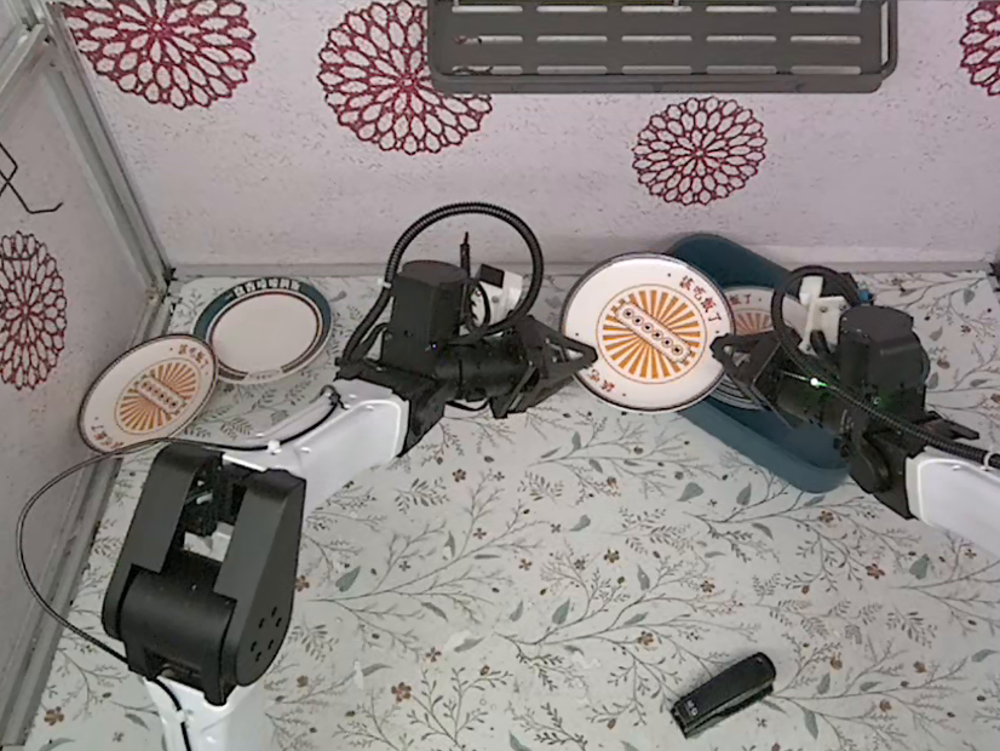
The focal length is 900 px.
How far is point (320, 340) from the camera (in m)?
1.147
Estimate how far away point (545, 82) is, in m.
0.946
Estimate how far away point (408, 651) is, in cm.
90.5
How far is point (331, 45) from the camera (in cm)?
102.9
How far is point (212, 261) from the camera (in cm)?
128.4
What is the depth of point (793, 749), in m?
0.841
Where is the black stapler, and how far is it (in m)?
(752, 680), 0.848 m
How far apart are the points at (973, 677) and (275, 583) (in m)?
0.705
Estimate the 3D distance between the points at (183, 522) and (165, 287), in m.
0.825
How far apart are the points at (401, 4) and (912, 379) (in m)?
0.666
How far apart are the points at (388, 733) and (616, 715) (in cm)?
21.8
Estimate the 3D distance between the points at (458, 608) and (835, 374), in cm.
45.1
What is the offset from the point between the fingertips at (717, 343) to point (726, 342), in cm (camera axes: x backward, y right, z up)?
1.4, 0.7, 0.1
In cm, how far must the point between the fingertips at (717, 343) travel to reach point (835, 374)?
17.4
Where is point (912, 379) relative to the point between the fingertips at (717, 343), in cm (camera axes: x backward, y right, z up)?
19.4, 11.9, -3.2
